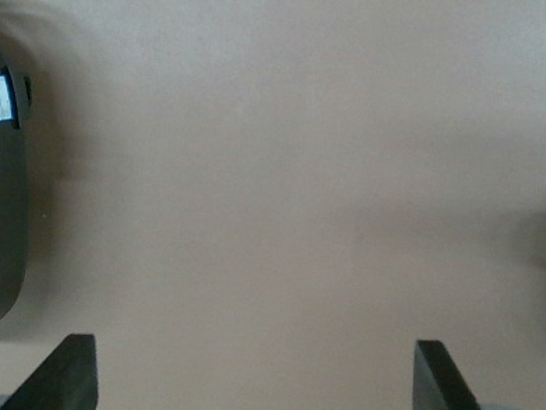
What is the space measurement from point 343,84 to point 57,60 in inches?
12.70

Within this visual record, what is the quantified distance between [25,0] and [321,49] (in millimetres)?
333

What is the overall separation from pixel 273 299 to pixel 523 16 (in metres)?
0.423

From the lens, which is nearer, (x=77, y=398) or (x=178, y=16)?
(x=77, y=398)

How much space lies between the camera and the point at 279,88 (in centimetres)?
59.3

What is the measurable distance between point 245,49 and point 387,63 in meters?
0.157

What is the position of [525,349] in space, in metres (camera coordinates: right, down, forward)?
(0.301, 0.171, 0.645)

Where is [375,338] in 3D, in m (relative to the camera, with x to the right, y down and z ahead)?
(0.123, 0.158, 0.655)

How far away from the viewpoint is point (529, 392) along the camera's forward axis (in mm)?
657

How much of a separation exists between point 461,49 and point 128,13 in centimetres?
36.8

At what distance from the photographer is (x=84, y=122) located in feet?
2.030

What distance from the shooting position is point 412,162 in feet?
1.974

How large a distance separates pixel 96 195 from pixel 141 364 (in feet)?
0.711

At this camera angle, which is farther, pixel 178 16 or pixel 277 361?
pixel 277 361

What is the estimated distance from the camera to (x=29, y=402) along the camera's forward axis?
4.78 inches

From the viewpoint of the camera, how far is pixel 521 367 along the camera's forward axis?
65.0 centimetres

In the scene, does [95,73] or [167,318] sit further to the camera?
[167,318]

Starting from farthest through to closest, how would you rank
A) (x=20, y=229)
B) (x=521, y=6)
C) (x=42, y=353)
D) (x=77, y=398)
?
(x=42, y=353), (x=20, y=229), (x=521, y=6), (x=77, y=398)

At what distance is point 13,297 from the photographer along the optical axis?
61.4 centimetres

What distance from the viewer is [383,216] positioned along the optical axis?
2.029 ft

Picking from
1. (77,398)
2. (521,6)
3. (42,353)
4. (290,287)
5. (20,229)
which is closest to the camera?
(77,398)

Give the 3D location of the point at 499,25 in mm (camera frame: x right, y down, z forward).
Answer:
(244, -193, 561)

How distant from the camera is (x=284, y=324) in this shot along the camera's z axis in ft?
2.161
